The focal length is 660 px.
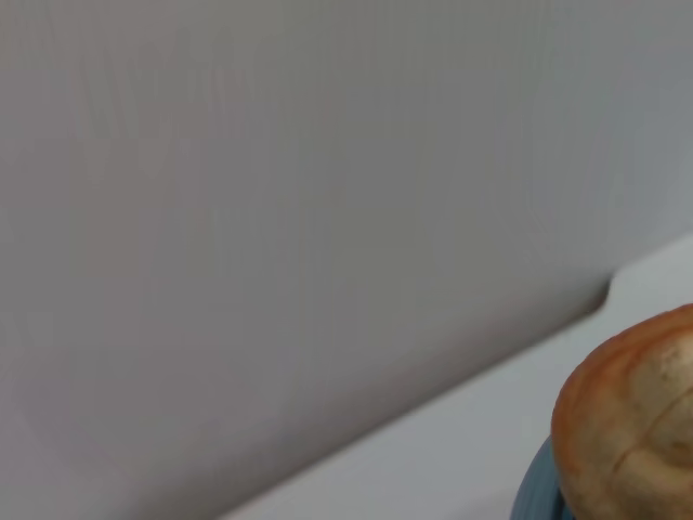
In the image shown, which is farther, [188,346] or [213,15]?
[188,346]

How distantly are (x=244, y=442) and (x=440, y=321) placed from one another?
13.5 cm

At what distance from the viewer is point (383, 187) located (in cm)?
32.1

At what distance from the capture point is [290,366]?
0.349 m

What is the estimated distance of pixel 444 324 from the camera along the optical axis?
0.404 metres

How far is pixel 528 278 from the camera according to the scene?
0.429 meters

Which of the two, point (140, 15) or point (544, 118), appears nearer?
point (140, 15)

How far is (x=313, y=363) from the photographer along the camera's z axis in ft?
1.172

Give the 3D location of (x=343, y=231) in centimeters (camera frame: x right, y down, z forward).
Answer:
(0.2, -1.6, 32.1)

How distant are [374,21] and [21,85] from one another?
13.5 cm

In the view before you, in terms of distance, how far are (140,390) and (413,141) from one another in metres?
0.172

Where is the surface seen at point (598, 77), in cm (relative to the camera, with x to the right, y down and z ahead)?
(13.8, -9.9, 35.5)

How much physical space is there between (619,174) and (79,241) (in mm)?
329

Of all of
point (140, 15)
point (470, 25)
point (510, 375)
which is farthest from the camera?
point (510, 375)

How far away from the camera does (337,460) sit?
35.1 centimetres

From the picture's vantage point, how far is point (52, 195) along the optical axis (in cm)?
23.7

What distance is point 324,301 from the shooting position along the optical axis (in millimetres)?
338
